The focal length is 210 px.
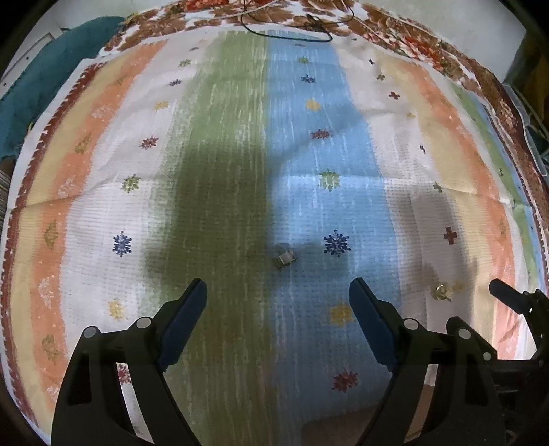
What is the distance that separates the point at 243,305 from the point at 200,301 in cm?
4.7

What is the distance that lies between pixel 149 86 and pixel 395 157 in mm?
349

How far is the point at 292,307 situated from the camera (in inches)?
5.88

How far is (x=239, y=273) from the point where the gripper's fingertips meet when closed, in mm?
38

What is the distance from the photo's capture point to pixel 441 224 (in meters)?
0.182

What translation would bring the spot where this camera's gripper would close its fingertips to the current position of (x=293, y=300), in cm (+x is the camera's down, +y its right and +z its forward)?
(2.1, 1.2, 2.1)

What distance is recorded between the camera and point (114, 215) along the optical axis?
0.154 meters

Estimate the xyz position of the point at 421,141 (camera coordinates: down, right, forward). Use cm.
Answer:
(-11.3, 19.2, 21.8)

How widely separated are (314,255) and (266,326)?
0.066 metres

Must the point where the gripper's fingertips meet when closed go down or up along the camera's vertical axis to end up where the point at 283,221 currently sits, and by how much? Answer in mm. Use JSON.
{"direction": "up", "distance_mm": 38}

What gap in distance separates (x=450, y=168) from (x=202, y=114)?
1.071 ft

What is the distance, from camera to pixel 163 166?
177 mm

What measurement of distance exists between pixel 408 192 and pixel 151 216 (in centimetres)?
25.0

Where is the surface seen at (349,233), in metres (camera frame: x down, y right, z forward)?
(0.006, 0.060, 0.172)

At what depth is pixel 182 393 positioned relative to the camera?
111 millimetres

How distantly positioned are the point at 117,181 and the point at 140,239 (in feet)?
0.249

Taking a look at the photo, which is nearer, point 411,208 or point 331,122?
point 411,208

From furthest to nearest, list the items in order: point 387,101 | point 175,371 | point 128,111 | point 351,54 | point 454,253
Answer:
1. point 351,54
2. point 387,101
3. point 128,111
4. point 454,253
5. point 175,371

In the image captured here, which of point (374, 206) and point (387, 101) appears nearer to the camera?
point (374, 206)

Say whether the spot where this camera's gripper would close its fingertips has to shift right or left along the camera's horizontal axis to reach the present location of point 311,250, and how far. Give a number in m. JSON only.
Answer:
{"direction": "right", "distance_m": 0.027}

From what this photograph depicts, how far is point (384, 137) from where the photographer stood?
0.210 meters

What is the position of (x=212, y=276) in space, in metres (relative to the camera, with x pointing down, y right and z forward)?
(0.038, -0.049, 0.151)

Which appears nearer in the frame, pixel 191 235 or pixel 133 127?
pixel 191 235

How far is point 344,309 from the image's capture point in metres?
0.152

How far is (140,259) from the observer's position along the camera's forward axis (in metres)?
0.146

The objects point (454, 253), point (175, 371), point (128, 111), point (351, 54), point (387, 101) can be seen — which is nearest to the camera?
point (175, 371)

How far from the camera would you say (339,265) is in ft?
0.538
